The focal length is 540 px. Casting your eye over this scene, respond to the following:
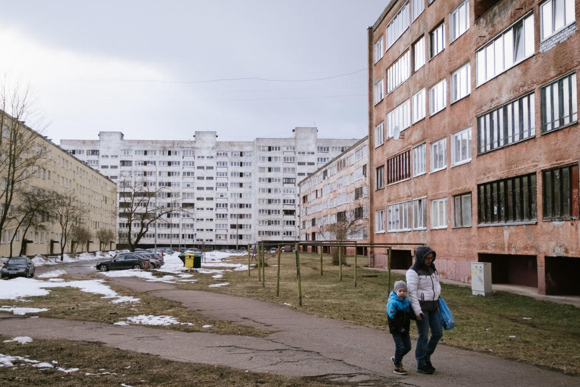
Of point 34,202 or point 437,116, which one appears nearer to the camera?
point 437,116

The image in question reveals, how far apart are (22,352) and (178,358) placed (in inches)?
106

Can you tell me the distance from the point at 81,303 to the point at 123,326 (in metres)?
5.53

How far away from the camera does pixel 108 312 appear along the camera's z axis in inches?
572

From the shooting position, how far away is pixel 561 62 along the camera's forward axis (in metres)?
17.7

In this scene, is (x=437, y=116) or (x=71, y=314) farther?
(x=437, y=116)

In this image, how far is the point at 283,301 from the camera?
1750cm

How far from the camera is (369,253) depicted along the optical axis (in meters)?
37.3

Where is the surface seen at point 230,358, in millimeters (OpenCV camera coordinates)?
(-948, 2636, 8520)

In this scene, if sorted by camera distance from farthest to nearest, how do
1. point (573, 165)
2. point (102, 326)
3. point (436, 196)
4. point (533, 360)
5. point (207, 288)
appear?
point (436, 196) → point (207, 288) → point (573, 165) → point (102, 326) → point (533, 360)

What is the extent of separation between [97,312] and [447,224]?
1739 centimetres

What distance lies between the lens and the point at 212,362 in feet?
26.6

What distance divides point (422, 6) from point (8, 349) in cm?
2716

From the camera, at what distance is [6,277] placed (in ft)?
110

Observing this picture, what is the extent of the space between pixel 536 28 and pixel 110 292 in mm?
18740

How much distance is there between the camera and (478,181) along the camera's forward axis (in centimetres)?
2316

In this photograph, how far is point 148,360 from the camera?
8.18m

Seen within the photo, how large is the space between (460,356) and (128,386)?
5383mm

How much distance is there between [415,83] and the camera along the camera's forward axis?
30.1 m

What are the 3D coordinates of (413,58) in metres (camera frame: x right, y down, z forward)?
(6.95, -7.62, 30.69)

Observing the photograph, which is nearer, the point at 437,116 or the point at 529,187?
the point at 529,187

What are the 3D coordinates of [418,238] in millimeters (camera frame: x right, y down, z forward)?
(6955, 2466, 29542)

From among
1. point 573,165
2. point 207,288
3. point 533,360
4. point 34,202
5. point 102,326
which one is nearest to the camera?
point 533,360
